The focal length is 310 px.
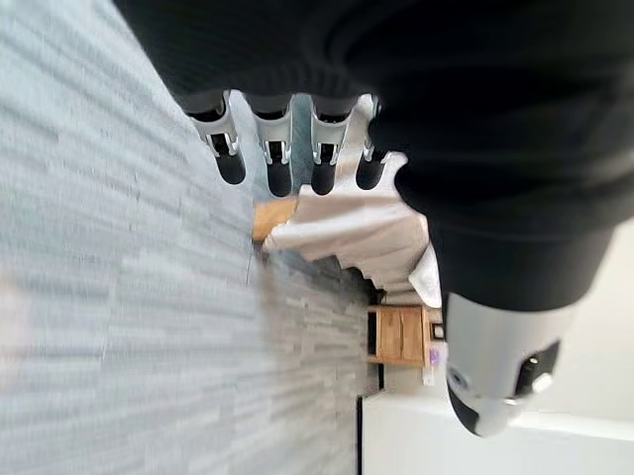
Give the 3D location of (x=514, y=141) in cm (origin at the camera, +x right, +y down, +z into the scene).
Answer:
(3.4, -2.1, 5.6)

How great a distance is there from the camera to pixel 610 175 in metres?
0.06

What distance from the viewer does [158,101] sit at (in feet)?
2.51

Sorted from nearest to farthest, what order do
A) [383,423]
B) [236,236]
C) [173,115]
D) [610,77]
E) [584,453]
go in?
[610,77], [173,115], [236,236], [584,453], [383,423]

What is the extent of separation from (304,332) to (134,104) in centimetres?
101.1

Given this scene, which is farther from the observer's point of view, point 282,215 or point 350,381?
point 350,381

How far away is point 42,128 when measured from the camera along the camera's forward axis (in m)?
0.55

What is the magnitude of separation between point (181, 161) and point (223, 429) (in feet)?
2.51

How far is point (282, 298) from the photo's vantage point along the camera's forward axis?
1221 mm

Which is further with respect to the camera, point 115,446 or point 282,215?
point 282,215

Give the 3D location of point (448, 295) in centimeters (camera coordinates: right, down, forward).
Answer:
(4.2, 1.3, 10.4)

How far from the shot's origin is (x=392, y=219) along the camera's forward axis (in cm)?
90.2

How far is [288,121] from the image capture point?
146 millimetres

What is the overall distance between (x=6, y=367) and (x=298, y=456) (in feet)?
3.59

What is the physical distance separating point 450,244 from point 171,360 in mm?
835

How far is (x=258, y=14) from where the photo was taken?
0.06m

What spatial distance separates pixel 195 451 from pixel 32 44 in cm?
94.9

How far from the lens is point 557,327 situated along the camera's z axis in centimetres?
9.0

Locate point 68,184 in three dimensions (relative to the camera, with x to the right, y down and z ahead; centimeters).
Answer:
(-48.0, -13.4, 58.6)

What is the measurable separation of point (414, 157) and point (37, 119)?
744mm

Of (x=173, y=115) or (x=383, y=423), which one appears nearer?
(x=173, y=115)

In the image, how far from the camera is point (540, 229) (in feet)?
0.22

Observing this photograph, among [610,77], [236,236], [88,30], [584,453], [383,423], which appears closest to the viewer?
[610,77]
